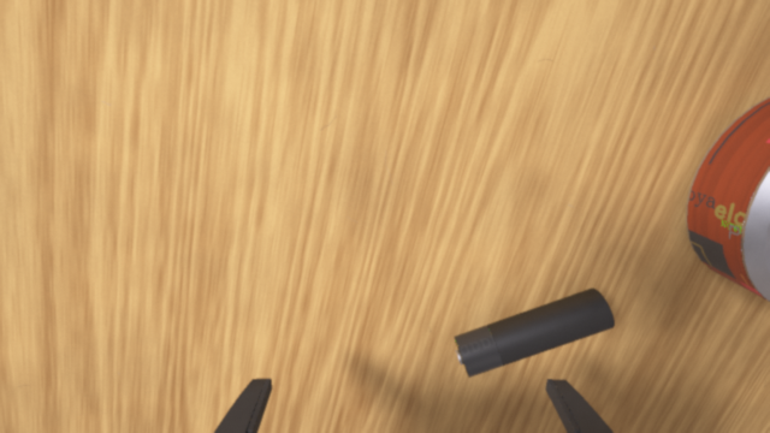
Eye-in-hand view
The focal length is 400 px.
- Align with the battery: left or right?
A. left
B. right
- B.
- What lateral offset separates pixel column 766, row 181 from the gripper's fingertips?
A. left: 121 millimeters
B. right: 121 millimeters
- B.
- Which is the closer one to the gripper tips, pixel column 537, row 331 or pixel column 702, row 325?
A. pixel column 702, row 325
B. pixel column 537, row 331
- B.
- Estimate the vertical offset, in the end effector's frame, from the end-effector axis to pixel column 766, row 181.
A. up: 61 millimeters
B. down: 61 millimeters
- A.
- If we only count the gripper's forward direction, how far is pixel column 766, row 181 from the fingertips?
A. 6 millimeters
B. 13 millimeters
C. 26 millimeters
- C.
- How far must I push the gripper forward so the fingertips line up with the battery?
A. 36 millimeters
B. 52 millimeters
- A.
